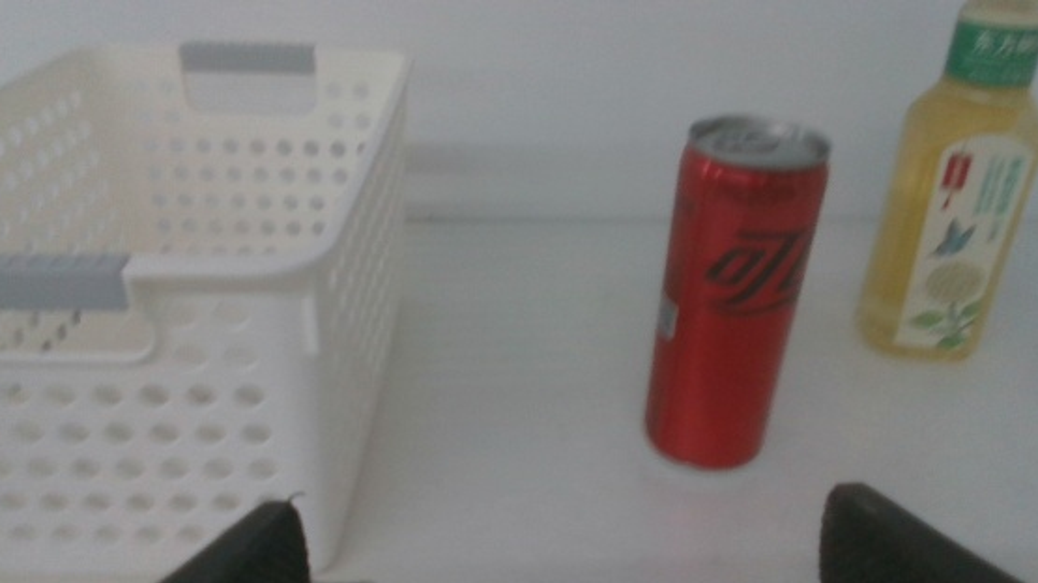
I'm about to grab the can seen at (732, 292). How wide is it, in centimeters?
Something like 5.4 centimeters.
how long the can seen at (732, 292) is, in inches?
Somewhere around 6.0 inches.
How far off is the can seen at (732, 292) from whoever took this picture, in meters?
It's 0.332 meters away.
